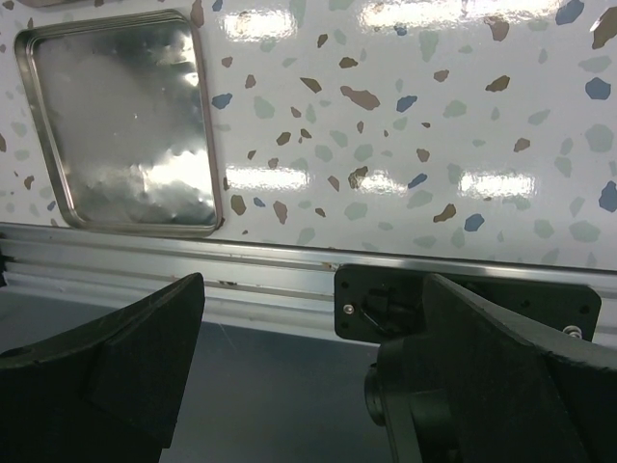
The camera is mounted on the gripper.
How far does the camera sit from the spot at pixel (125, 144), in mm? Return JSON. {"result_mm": 351}
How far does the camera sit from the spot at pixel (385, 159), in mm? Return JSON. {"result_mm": 292}
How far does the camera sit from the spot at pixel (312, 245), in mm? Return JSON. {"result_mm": 333}
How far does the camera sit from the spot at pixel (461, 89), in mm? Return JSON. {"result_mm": 261}
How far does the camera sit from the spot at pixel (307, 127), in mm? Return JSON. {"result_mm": 300}
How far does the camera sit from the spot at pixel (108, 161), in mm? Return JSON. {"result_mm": 363}
